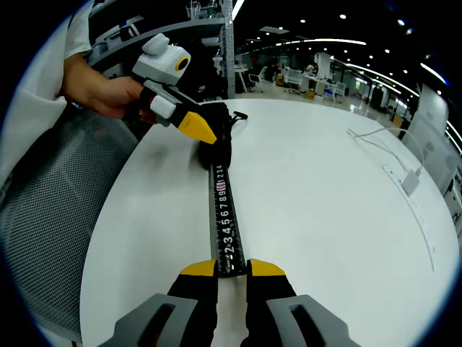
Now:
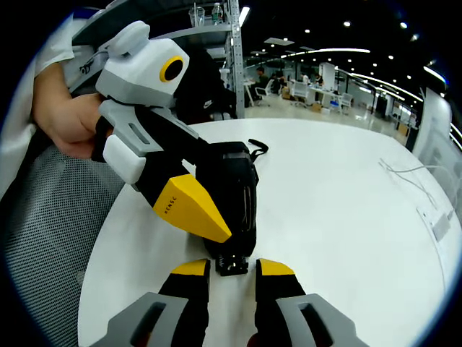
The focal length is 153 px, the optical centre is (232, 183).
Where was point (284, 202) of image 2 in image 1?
[256, 147]
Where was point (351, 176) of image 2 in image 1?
[316, 137]
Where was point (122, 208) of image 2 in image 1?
[138, 158]
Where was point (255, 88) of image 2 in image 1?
[248, 75]
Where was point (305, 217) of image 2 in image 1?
[271, 155]
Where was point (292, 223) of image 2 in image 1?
[261, 158]
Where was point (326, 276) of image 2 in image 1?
[285, 188]
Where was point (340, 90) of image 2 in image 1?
[334, 79]
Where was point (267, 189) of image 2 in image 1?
[245, 140]
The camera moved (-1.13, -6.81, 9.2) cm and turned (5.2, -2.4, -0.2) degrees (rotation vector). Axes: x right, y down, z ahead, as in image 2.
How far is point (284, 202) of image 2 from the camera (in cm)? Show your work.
Match in image 1: (256, 147)
Lens distortion: small
Corrected for the turn = (256, 147) rotated by (-5.2, 2.4, 0.2) degrees = (262, 161)
Shift in y = 161 - 202 = -41 px
Pixels from centre = 161 - 183 = -22 px
Depth = (focal length · move down - pixels from centre · move ahead) / shift = (153 · (-6.81) - (-22) · 9.2) / (-41) = (-1041.93 - (-202.4)) / (-41) = -839.53 / (-41) = 20.5 cm
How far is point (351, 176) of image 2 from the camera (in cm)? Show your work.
Match in image 1: (316, 137)
Lens distortion: too large to triangulate
Estimated depth ≈ 22.5 cm
